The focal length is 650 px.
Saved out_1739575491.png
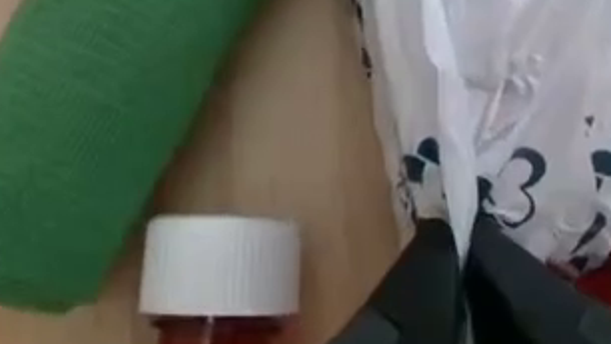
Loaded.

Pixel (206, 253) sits 9.5 centimeters from the camera.
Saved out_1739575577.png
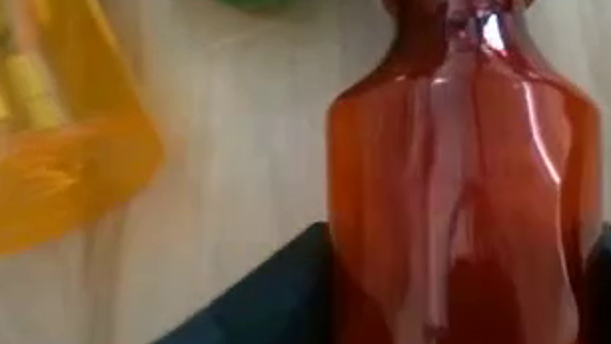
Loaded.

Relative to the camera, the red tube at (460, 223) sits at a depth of 8.1 centimeters.
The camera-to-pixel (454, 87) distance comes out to 8.4 centimeters.
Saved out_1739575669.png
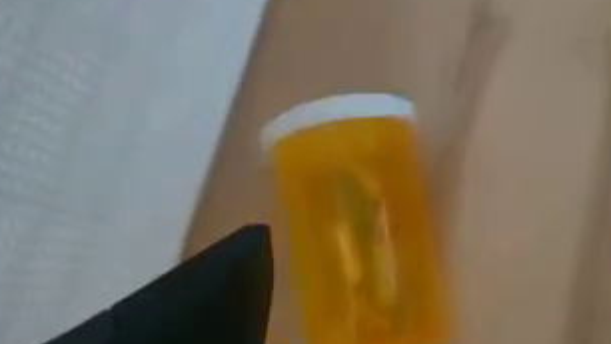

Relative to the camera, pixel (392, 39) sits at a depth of 20.4 centimeters.
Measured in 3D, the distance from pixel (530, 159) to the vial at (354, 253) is 5.8 centimeters.
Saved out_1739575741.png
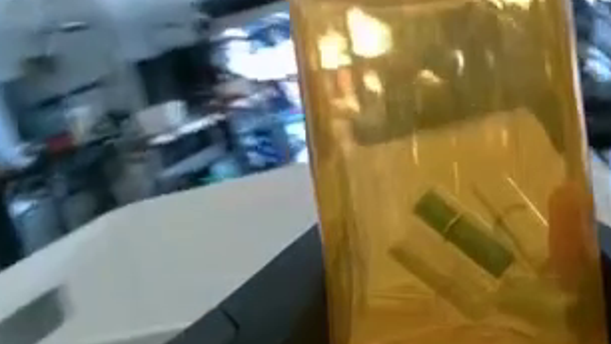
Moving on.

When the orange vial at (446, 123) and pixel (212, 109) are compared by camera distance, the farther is pixel (212, 109).
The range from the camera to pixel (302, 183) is 49.3 centimeters.
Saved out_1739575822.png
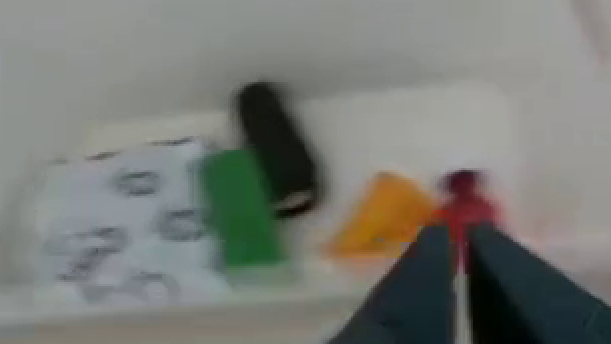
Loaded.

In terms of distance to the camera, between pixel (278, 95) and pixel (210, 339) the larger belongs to pixel (278, 95).
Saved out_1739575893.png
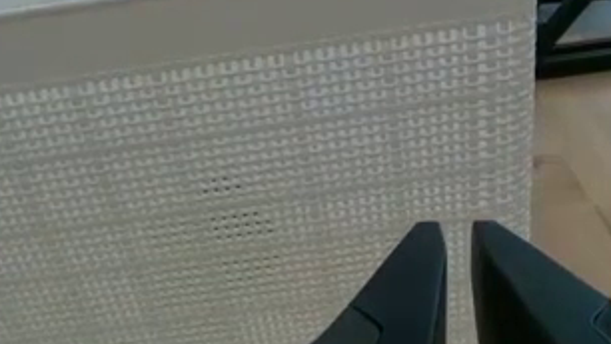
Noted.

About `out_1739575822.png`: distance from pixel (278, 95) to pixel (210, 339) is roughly 25.9 centimeters
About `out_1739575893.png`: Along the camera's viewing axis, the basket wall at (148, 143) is 20.8 centimeters out.
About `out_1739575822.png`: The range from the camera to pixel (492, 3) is 36.3 centimeters.
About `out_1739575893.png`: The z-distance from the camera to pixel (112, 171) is 21.4 centimeters.
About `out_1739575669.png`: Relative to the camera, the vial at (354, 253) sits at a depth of 16.7 centimeters.
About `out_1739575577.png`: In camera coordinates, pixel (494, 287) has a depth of 8.0 centimeters.
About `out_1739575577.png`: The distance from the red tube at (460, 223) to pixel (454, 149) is 1.0 centimeters.
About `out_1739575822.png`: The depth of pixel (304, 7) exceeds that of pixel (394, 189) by 5.3 centimeters.
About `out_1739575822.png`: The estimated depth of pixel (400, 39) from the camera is 39.0 centimeters.
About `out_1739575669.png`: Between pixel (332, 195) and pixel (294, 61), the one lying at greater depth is pixel (294, 61).
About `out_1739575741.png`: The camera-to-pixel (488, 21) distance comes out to 7.6 centimeters.
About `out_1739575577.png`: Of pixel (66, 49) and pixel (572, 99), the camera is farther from pixel (66, 49).
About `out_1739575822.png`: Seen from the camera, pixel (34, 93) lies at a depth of 40.9 centimeters.
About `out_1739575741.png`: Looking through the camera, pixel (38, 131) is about 424.2 centimeters away.
